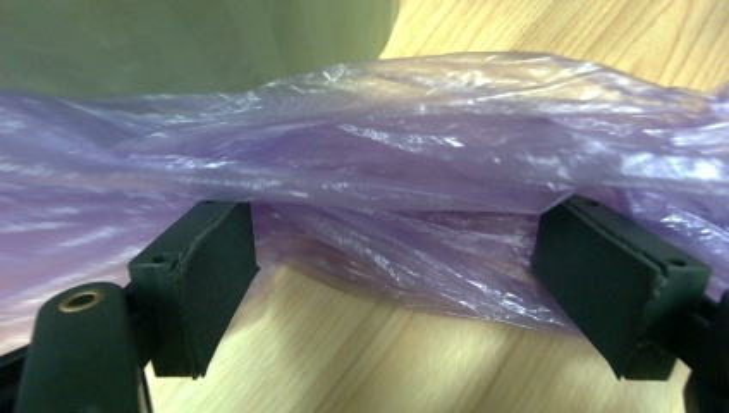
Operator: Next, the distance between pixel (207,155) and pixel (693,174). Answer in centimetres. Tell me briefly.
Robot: Around 12.3 centimetres.
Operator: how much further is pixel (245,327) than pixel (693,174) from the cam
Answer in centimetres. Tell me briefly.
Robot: by 2.9 centimetres
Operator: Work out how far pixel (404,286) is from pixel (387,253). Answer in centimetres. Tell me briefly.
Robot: roughly 1.0 centimetres
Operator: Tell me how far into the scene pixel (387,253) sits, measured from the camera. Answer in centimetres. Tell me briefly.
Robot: Around 9.8 centimetres.
